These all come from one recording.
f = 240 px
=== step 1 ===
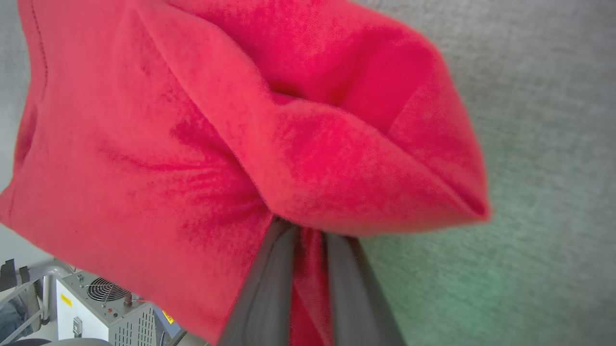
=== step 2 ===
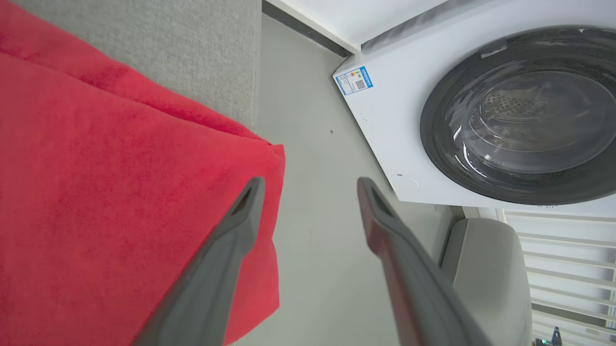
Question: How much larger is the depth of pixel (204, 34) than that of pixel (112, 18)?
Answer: 4.1 centimetres

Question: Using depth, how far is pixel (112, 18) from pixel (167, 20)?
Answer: 3.1 centimetres

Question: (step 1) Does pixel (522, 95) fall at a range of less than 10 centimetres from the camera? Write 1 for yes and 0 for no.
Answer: 1

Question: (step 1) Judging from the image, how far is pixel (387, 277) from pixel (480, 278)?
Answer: 3.0 centimetres

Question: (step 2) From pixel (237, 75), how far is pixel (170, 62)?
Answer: 5.1 centimetres

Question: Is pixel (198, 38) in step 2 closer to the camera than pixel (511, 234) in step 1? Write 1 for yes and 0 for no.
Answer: 0

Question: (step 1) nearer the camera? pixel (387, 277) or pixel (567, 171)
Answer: Pixel (567, 171)

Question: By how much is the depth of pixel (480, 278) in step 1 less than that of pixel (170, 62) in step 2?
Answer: 7.1 centimetres

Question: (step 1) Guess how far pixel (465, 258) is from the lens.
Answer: 7.7 centimetres

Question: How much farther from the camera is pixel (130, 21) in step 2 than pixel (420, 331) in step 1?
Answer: 4.1 centimetres

